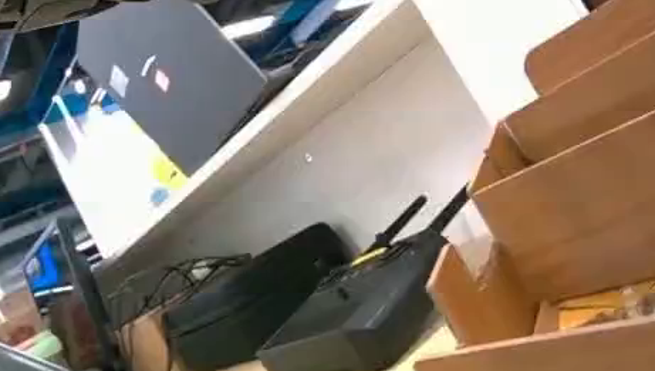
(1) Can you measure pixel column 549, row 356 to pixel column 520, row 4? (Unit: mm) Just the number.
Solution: 410
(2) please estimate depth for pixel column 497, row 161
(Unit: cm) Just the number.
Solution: 25.6
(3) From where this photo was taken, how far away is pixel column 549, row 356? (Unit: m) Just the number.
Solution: 0.156
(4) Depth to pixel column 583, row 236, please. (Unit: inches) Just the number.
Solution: 8.6
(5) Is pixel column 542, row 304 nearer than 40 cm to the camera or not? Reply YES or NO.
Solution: YES.
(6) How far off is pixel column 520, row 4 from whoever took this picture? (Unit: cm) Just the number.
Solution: 50.5
